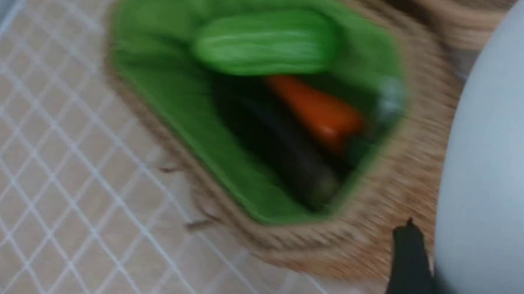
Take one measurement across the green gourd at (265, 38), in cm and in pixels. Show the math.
Actual size: about 4.8 cm
Opposite edges: (265, 12), (267, 74)
Size in the image = sqrt((267 - 265)^2 + (74 - 12)^2) = 62 px
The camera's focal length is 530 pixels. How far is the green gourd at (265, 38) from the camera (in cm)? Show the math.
Distance = focal length * actual size / size in the image = 530 * 4.8 / 62 = 41.0 cm
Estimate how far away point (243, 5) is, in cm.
43.0
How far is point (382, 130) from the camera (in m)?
0.39
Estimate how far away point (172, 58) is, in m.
0.45
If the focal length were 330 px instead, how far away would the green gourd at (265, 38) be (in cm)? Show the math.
Distance = focal length * actual size / size in the image = 330 * 4.8 / 62 = 25.5 cm
